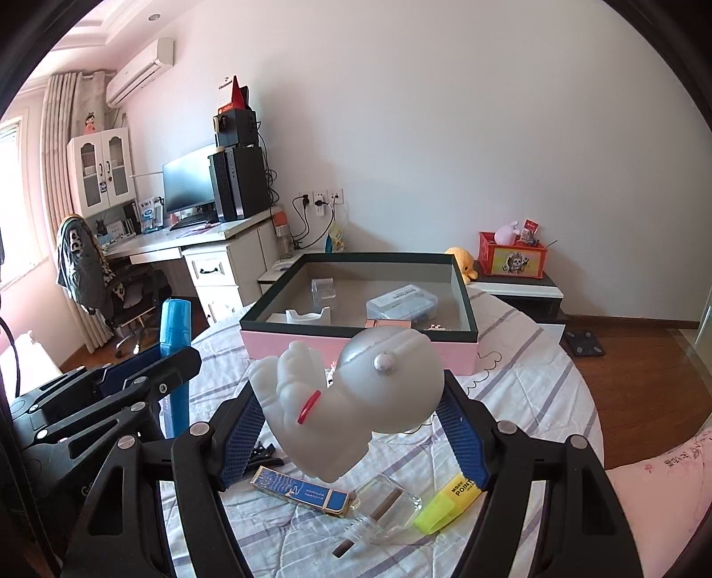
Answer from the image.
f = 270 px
Which is nearer to the camera, would you say: point (476,115) or point (574,258)?
Point (476,115).
Judging by depth only, is point (407,129) nearer to the viewer than point (167,389)?
No.
Next, the distance between point (167,389) and point (379,436). Round it.
19 cm.
Can you tell me which is farther away, point (340,228) or point (379,436)?
Point (340,228).
How far is point (320,121) from me, looking through this camera? Round it.
121 cm.
Distance between point (320,121) and point (340,228) please
Round it.
62 cm.
Give the 3D distance separating point (407,129) and point (574,258). Round it.
121 cm.
